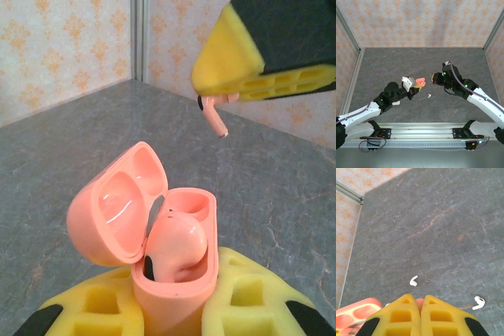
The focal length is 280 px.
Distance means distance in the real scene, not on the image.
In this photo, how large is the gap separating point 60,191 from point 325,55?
407 millimetres

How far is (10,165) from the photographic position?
47.2 centimetres

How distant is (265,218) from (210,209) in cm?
35.2

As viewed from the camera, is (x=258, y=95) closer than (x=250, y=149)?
Yes

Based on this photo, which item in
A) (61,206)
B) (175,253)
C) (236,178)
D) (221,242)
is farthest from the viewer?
(236,178)

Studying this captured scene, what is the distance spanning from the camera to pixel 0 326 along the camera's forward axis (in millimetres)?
273

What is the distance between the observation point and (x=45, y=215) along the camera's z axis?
39.0 centimetres

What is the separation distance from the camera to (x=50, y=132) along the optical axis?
565 millimetres

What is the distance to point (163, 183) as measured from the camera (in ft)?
0.34

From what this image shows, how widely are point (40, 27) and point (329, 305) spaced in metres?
0.69

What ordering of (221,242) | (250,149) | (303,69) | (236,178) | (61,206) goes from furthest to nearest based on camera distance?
(250,149) → (236,178) → (61,206) → (221,242) → (303,69)

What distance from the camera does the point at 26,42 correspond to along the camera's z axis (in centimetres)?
56.1

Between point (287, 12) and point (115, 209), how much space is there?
10.4cm

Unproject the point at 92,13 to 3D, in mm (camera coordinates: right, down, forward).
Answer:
(-182, -372, 658)

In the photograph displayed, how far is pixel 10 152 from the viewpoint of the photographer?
50.0 centimetres

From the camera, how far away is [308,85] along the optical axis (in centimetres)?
13.6

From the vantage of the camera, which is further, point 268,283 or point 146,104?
point 146,104

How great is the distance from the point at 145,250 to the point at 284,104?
68.1cm

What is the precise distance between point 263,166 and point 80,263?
366 millimetres

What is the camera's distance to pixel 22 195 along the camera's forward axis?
1.374 ft

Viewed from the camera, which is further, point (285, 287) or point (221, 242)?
point (221, 242)

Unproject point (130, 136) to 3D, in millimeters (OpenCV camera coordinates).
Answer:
(-76, -65, 573)

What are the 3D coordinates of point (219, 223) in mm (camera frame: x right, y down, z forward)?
(75, 81, 402)
